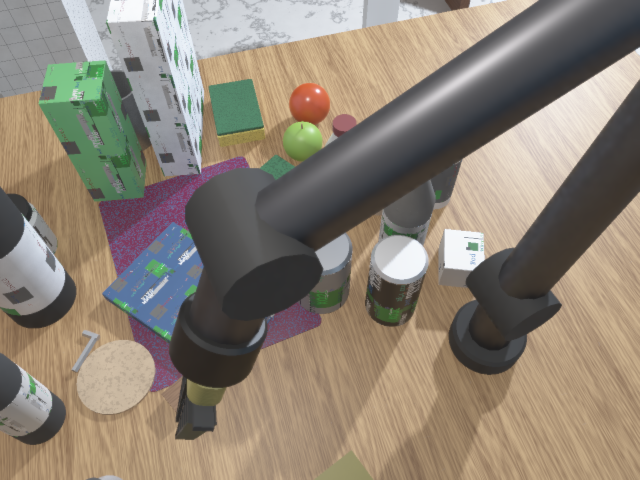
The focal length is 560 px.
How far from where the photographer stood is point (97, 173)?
0.78 meters

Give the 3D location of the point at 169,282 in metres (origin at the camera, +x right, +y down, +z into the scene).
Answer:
(-0.200, 0.056, 0.740)

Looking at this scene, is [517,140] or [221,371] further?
[517,140]

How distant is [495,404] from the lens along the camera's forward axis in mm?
666

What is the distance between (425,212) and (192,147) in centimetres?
36.4

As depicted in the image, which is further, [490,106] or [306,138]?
[306,138]

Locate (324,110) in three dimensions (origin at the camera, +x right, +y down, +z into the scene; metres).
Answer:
(0.007, -0.205, 0.881)

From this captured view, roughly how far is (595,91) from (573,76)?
759mm

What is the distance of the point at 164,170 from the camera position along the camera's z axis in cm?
84.9

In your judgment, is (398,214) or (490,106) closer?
(490,106)

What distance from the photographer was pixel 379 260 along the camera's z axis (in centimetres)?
63.4

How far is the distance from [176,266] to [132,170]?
0.16m

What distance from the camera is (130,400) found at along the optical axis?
667mm

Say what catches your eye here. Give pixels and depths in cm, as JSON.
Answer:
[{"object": "coaster", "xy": [116, 377], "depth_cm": 68.2}, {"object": "box", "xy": [94, 129], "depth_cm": 71.5}]

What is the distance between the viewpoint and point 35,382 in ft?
1.98

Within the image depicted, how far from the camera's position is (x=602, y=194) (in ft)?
1.46

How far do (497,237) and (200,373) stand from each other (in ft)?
1.75

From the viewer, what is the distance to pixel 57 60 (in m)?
1.69
